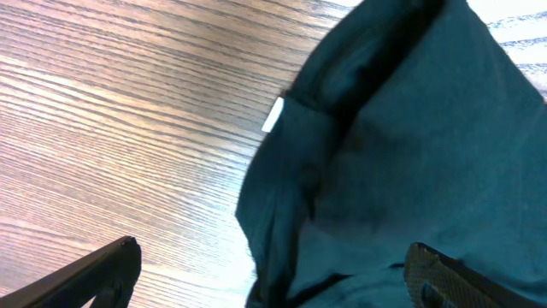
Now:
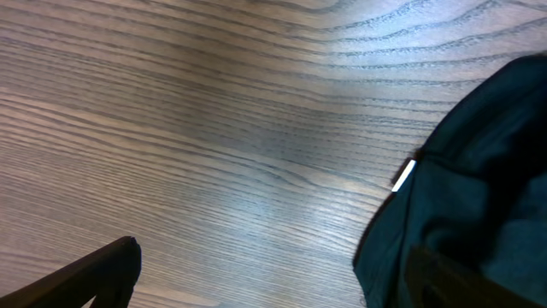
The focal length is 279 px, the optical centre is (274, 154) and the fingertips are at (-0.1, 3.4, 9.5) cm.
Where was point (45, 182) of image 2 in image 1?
[62, 159]
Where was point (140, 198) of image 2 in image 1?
[154, 179]
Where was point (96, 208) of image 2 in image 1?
[110, 187]
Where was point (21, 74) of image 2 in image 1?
[40, 48]
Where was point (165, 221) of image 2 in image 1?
[177, 202]
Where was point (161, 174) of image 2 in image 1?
[175, 154]
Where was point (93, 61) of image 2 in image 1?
[111, 36]
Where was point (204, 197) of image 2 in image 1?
[218, 179]
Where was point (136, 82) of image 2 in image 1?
[154, 59]
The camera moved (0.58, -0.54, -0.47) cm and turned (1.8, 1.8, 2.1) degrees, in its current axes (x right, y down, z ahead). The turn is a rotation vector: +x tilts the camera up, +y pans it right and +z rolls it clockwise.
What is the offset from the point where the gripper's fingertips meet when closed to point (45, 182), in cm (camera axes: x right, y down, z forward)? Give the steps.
In image 1: (62, 159)
Lens distortion: small
With the camera's turn undone = (62, 159) rotated by (-1.8, -1.8, -2.1) degrees = (48, 176)
Disparity in y = 176 - 182 = -6 px, too small to triangulate
Estimated depth ≈ 23.3 cm
Right of the camera ≈ -19.4 cm
Down from the camera ≈ 2.4 cm
From the fingertips = (right, down, depth) - fingertips = (-19.4, 2.4, 23.3) - (-0.1, 3.4, 9.5) = (-19.3, -1.0, 13.8) cm
Between the fingers? no
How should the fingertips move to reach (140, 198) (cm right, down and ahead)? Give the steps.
In image 1: (154, 179)
Lens distortion: small
With the camera's turn undone = (154, 179) rotated by (-1.8, -1.8, -2.1) degrees = (144, 193)
Disparity in y = 193 - 198 = -5 px, too small to triangulate
Estimated depth ≈ 22.8 cm
Right of the camera = (x - centre x) × depth / focal length = (140 - 274) × 22.8 / 279 = -11.0 cm
Down from the camera = (y - centre y) × depth / focal length = (198 - 154) × 22.8 / 279 = 3.6 cm
From the fingertips = (right, down, depth) - fingertips = (-11.0, 3.6, 22.8) - (-0.1, 3.4, 9.5) = (-10.9, 0.2, 13.3) cm
Between the fingers? no
